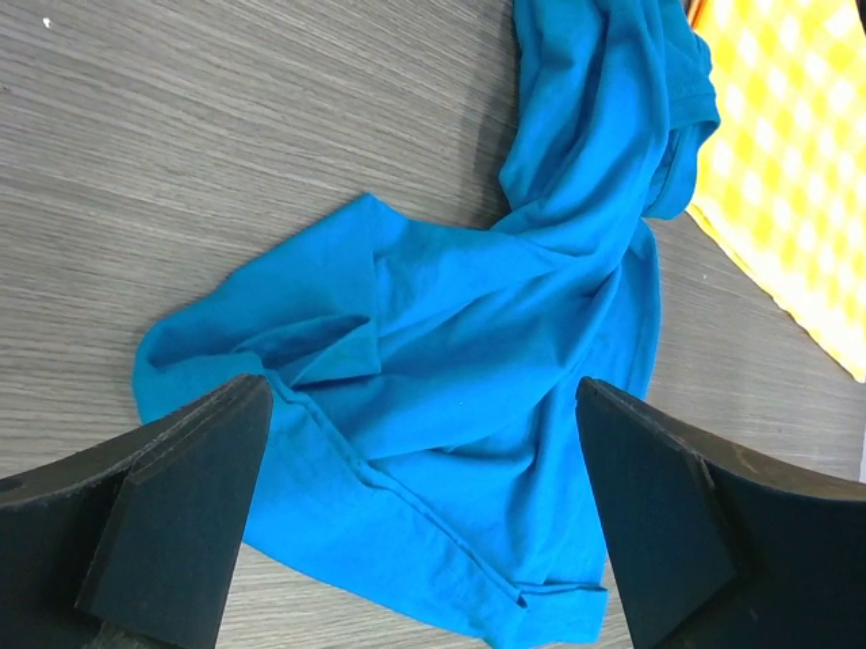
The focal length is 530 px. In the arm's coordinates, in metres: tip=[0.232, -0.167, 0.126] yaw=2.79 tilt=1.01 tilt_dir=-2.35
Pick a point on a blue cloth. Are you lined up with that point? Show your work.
Blue cloth: at (422, 350)
Spot straight below the gripper: (312, 371)
Offset right in the picture ≈ 0.065 m
Offset up in the picture ≈ 0.007 m
Picture right, in the arm's axes = (cos(yaw), sin(yaw)) = (cos(2.79), sin(2.79)) = (-0.939, 0.344)
Picture up, in the arm's axes = (-sin(yaw), cos(yaw)) = (-0.344, -0.939)
Move = offset right * picture right + offset up * picture up = 0.065 * (-0.939, 0.344) + 0.007 * (-0.344, -0.939) = (-0.063, 0.016) m
Goal = tip + move = (0.232, -0.167) + (-0.063, 0.016) = (0.169, -0.151) m
Distance to move = sqrt((-0.063)^2 + 0.016^2) = 0.065 m
Lined up (within 0.02 m)? 0.065 >= 0.02, so no
